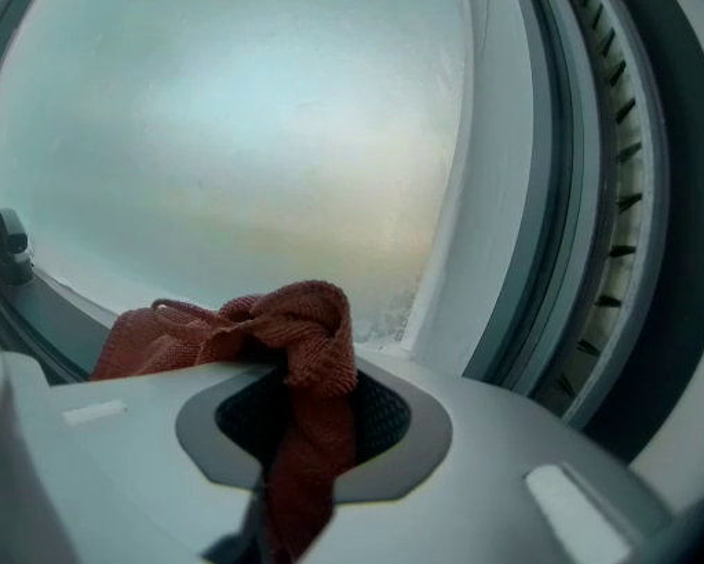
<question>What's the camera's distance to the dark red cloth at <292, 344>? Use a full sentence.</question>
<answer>Along the camera's viewing axis, the dark red cloth at <292, 344> is 7.9 centimetres out.</answer>
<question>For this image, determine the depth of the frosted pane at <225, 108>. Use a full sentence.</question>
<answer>The z-distance from the camera to the frosted pane at <225, 108> is 7.0 centimetres.</answer>
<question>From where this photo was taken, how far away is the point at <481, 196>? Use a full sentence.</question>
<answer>From the viewpoint of this photo, the point at <481, 196> is 8.9 centimetres away.</answer>
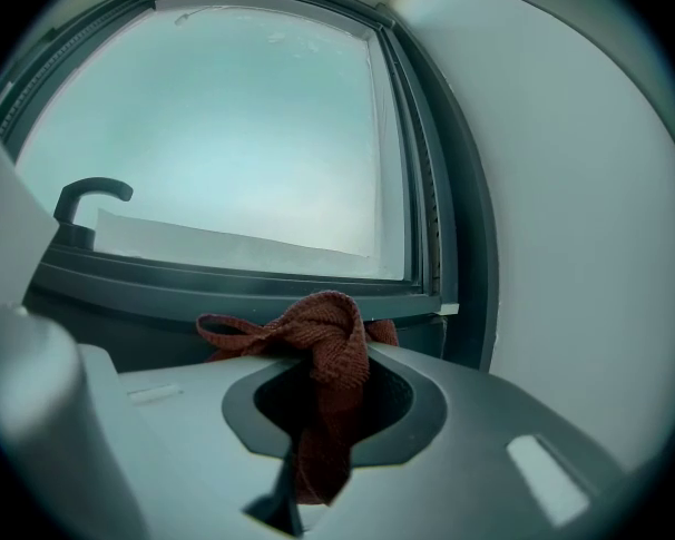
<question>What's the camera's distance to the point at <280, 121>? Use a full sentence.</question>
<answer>Along the camera's viewing axis, the point at <280, 121> is 16.5 centimetres out.</answer>
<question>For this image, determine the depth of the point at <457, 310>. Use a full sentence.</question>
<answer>The z-distance from the camera to the point at <457, 310> is 14.8 centimetres.</answer>
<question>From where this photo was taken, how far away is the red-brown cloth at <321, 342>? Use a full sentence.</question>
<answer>From the viewpoint of this photo, the red-brown cloth at <321, 342> is 8.0 centimetres away.</answer>
